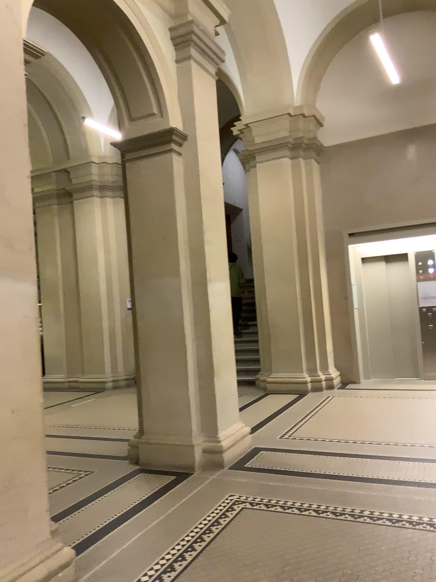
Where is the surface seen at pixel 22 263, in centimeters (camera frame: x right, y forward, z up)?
(-106, 263, 11)

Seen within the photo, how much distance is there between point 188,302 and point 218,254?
24.8 inches

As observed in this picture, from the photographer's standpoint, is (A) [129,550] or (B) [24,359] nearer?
(B) [24,359]

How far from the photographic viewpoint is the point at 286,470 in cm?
421

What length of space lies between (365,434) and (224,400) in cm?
150

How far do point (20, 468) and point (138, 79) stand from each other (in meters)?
3.53

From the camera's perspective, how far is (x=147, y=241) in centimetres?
466

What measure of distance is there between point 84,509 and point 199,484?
3.09 ft

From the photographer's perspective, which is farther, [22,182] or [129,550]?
[129,550]

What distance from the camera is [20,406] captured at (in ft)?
8.30

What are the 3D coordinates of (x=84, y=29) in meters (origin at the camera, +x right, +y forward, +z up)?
(-1.20, 4.34, 2.30)

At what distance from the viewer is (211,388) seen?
15.5 ft

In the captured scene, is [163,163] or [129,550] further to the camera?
[163,163]

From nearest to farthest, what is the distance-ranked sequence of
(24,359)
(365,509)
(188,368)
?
(24,359)
(365,509)
(188,368)

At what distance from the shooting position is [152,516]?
349cm

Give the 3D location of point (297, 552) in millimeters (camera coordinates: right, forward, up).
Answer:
(478, 2863, -1589)

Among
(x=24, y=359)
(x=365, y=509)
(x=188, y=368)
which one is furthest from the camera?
(x=188, y=368)

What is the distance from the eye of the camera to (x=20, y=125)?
2717mm

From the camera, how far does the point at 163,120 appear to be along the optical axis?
4633mm

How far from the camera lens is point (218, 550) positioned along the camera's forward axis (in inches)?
116

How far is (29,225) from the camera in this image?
266 cm

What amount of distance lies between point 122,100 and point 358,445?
13.3ft

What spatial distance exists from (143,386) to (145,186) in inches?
76.4
